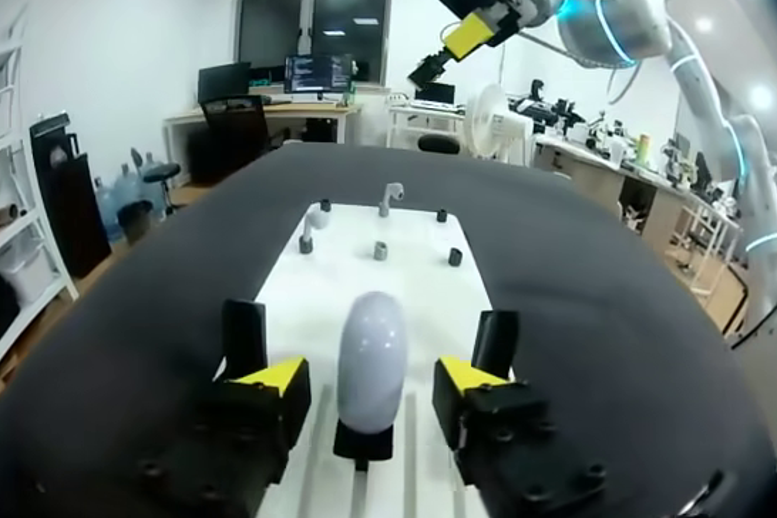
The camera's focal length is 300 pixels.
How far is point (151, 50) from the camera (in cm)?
158.0
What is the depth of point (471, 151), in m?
1.158
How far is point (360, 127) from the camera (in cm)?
258.9
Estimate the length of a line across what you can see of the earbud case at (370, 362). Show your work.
Actual size ≈ 2.3 cm
Edges: (337, 362), (407, 362)
Size in pixels = 407 - 337 = 70 px
